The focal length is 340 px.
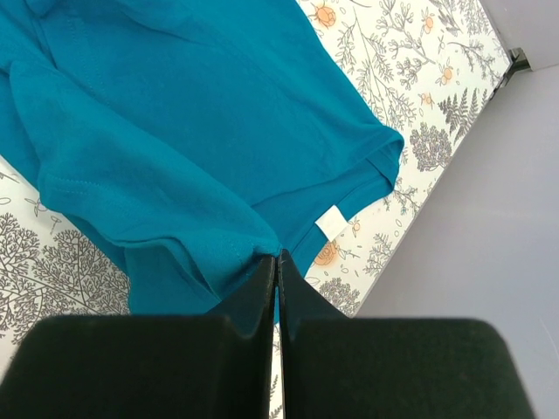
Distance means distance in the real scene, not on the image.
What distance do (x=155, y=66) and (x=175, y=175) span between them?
0.278ft

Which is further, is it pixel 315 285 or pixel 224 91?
pixel 315 285

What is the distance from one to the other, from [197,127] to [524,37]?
439 millimetres

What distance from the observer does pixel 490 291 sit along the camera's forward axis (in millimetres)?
301

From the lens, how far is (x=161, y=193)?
0.684 feet

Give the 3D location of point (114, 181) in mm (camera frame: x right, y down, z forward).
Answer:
(-100, -20, 206)

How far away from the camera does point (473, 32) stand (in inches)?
15.43

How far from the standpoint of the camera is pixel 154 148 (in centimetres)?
21.4

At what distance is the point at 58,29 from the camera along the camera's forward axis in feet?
0.686

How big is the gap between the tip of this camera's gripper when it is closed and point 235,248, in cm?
1.8

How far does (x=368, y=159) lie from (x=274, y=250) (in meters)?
0.199

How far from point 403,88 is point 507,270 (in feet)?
0.654

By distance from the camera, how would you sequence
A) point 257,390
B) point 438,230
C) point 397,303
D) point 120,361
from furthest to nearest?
point 438,230
point 397,303
point 257,390
point 120,361

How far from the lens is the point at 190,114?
0.815ft

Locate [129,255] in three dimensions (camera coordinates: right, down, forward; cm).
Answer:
(-9.8, 2.7, 22.3)

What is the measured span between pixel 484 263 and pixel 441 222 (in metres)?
0.073

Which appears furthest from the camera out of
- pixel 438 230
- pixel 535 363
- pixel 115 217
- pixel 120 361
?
pixel 438 230

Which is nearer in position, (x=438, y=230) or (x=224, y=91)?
(x=224, y=91)

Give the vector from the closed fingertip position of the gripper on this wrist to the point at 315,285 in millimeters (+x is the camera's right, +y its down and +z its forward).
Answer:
(35, 48, 168)

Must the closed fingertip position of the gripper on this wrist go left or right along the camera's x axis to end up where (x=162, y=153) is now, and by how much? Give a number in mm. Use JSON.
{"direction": "left", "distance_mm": 72}

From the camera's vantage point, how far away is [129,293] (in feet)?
0.764

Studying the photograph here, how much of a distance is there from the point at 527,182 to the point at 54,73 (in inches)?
16.49

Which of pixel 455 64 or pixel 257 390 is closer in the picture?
pixel 257 390

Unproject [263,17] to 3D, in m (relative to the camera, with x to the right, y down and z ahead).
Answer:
(-0.013, -0.154, 0.268)

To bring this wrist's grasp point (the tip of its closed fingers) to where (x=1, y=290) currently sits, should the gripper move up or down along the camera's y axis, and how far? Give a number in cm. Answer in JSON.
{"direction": "down", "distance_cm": 2.8}

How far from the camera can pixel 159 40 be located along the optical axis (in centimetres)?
23.4

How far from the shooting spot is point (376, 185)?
0.330 metres
